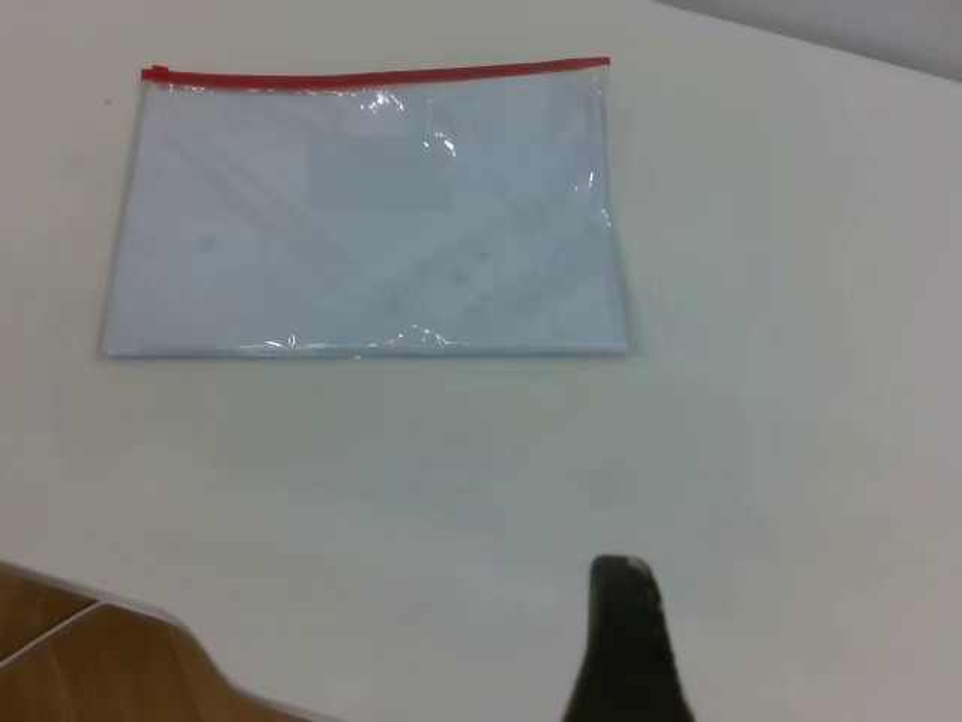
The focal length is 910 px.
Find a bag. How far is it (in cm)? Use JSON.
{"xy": [370, 217], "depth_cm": 59.9}
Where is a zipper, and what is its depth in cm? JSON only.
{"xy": [376, 78], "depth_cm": 66.4}
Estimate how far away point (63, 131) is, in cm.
61.7
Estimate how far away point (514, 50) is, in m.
0.696
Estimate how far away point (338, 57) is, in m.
0.676
